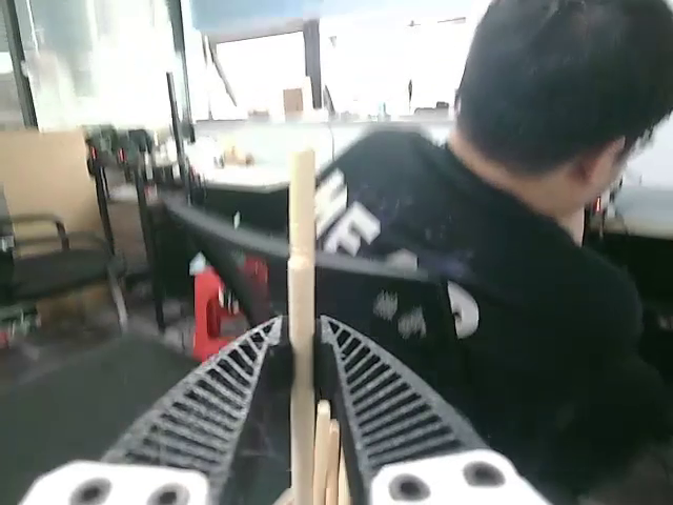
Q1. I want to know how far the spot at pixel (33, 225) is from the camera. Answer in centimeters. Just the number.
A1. 182.5

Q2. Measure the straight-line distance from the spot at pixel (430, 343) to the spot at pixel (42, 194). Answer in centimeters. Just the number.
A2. 190.8

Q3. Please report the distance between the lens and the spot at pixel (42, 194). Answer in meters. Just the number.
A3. 1.886

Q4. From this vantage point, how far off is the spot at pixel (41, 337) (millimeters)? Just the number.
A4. 1782

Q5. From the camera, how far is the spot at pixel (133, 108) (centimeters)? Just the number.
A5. 270.9

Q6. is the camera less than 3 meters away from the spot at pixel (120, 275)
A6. Yep

